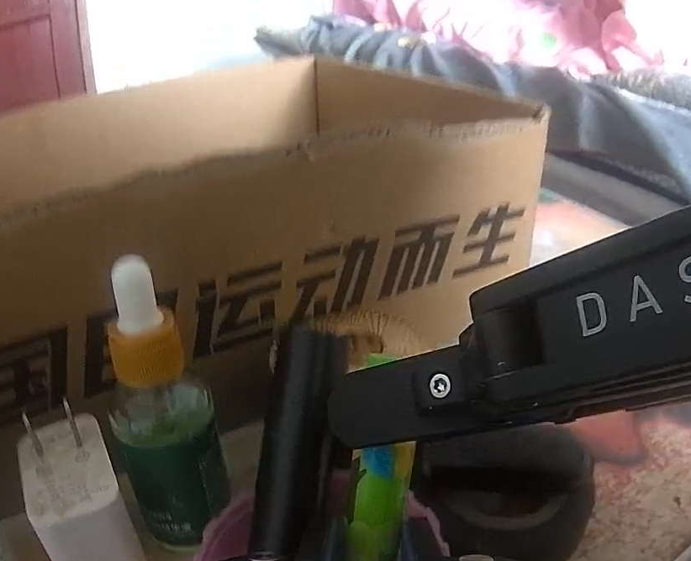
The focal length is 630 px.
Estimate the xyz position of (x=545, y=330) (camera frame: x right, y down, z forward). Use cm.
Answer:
(2.7, 0.6, 8.4)

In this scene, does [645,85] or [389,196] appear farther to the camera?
[645,85]

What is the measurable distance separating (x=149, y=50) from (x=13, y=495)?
6.371ft

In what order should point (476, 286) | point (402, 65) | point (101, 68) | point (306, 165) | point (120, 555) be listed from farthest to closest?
point (101, 68)
point (402, 65)
point (476, 286)
point (306, 165)
point (120, 555)

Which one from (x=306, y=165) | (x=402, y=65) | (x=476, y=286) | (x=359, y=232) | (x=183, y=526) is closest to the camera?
(x=183, y=526)

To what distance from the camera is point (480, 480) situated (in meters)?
0.188

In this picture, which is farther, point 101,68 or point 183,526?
point 101,68

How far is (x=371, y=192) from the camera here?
0.227 metres

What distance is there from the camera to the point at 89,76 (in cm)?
182.6

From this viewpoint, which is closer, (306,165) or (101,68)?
(306,165)

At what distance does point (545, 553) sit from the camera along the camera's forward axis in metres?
0.174

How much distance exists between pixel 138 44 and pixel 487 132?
189.8cm

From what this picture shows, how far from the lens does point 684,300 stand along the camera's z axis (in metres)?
0.069

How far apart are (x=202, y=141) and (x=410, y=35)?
0.602m

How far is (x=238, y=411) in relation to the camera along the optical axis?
9.35 inches

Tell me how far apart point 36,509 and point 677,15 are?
86.6 centimetres

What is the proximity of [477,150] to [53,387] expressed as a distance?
17.9 centimetres

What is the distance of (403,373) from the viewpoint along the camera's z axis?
0.394ft

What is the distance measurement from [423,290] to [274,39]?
3.773 ft

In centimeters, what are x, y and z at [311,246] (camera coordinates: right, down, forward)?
(-1.2, -1.2, 22.4)

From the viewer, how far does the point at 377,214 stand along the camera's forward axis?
0.763ft

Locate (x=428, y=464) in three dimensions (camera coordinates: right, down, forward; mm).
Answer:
(26, 57, 191)

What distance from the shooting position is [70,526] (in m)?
0.145
